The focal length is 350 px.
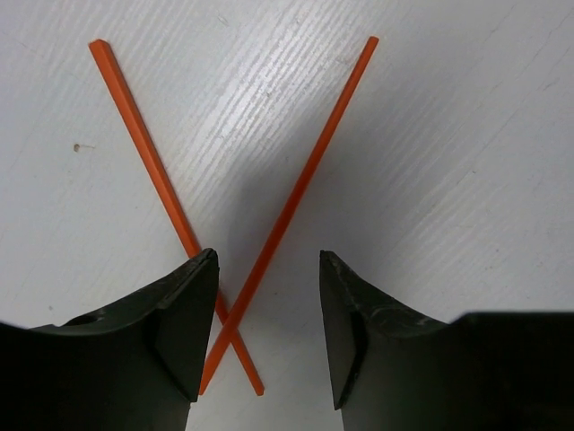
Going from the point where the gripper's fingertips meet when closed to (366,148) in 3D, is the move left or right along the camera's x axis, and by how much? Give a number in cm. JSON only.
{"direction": "right", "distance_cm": 4.4}

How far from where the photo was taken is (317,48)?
14.6 cm

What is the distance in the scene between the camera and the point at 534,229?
0.162 m

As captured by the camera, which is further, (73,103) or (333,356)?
(73,103)

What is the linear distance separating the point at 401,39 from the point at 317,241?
0.094 meters

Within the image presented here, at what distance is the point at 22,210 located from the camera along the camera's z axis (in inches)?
6.79

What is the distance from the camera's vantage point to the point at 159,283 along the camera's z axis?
104mm

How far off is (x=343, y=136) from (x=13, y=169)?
0.514 ft

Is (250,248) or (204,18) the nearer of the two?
(204,18)

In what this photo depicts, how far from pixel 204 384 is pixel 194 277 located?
0.366 ft

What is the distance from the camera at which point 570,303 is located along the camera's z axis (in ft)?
0.560

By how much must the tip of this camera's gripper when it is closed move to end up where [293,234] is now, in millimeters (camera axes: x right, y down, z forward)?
(12, -9, 19)

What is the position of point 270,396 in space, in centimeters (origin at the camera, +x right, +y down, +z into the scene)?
(-0.5, 9.8, 19.4)

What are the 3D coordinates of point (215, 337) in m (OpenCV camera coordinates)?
(-0.034, 0.062, 0.185)

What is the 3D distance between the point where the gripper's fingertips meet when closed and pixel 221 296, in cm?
4.5

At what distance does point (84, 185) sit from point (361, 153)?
5.16 inches

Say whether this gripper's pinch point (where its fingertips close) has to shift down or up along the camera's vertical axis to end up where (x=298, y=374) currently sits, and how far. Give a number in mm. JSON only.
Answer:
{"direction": "down", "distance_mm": 67}

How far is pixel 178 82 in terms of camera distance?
6.01 inches

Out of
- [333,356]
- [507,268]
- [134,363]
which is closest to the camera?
[134,363]

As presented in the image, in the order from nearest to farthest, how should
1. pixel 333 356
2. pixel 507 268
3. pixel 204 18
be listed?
pixel 333 356, pixel 204 18, pixel 507 268

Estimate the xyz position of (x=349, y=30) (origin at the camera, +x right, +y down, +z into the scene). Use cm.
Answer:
(2.8, -7.7, 14.4)

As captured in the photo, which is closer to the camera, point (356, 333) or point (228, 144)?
point (356, 333)

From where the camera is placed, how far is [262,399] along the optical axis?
0.638 ft

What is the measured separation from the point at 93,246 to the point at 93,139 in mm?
53

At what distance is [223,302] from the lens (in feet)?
0.590

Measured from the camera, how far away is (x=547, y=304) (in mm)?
171

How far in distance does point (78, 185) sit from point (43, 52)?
0.059 meters
